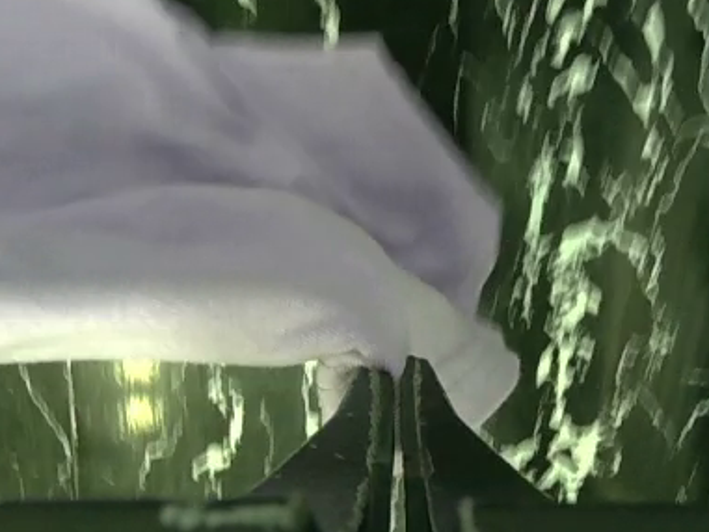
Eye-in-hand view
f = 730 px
Q1. How much farther from the camera is the point at 609,482 than the point at 350,162? [centimeters] Just the number.
A1. 5.7

Q2. how much behind the point at 516,125 is the point at 196,451
[centimeters] Just the number.
A2. 5.7

Q3. Is distance camera to the point at 486,119 smaller than 20 centimetres? Return a boolean.
A3. false

Q4. How far do you reckon the point at 438,127 is from the point at 676,296? [centimeters] Just the number.
A4. 14.8

Q5. Where along the depth axis is the point at 438,127, counting from the camera? [centimeters] Just the number.
A5. 34.1

Q6. What's the spatial distance between the point at 486,119 and the point at 609,482? [centimeters] Just the number.
A6. 20.9

Q7. Tell me the distance between the camera and the point at 676,296. [centimeters] Just the number.
A7. 35.8

